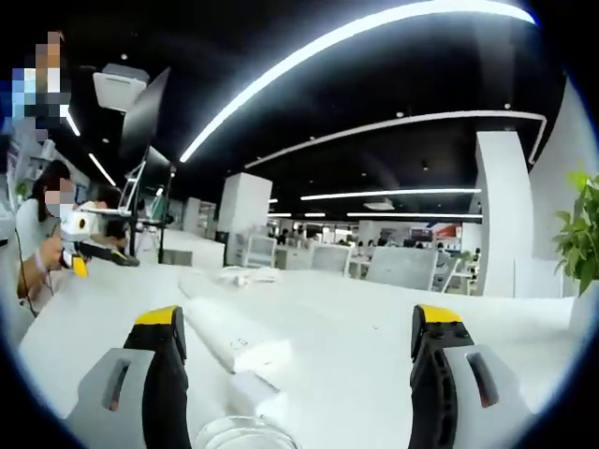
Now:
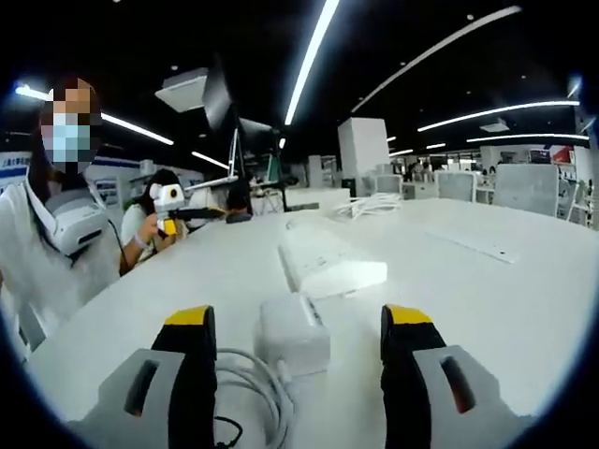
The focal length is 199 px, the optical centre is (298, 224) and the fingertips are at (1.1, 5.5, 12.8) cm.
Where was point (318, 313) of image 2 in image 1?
[269, 383]
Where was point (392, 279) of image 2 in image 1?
[294, 356]
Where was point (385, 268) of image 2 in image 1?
[288, 348]
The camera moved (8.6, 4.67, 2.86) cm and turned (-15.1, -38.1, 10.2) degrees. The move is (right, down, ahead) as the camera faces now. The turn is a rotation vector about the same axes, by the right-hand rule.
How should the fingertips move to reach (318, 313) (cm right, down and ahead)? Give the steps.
In image 1: (269, 383)
Lens distortion: large, but it mostly cancels out here
Without the rotation = (269, 383) rotated by (15.1, 38.1, -10.2) degrees = (432, 319)
Shift in x = 432 − 318 = 114 px
Pixels from centre = 432 − 298 = 134 px
Depth = (focal length × move right − pixels from centre × move ahead) ÷ shift = (199 × 8.6 − 134 × 2.86) ÷ 114 = (1711.4 − 383.24) ÷ 114 = 1328.16 ÷ 114 = 11.7 cm
Right of the camera ≈ 1.2 cm
Down from the camera ≈ 5.7 cm
Offset = (right, down, depth) − fingertips = (1.2, 5.7, 11.7) − (1.1, 5.5, 12.8) = (0.1, 0.2, -1.1) cm
Would the fingertips close on that exact spot? yes
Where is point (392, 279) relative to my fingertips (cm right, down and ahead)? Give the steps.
In image 1: (294, 356)
Lens distortion: too large to triangulate
Estimated depth ≈ 19.4 cm
Right of the camera ≈ 10.3 cm
Down from the camera ≈ 6.0 cm
Offset = (right, down, depth) − fingertips = (10.3, 6.0, 19.4) − (1.1, 5.5, 12.8) = (9.2, 0.5, 6.6) cm
Would the fingertips close on that exact spot? no
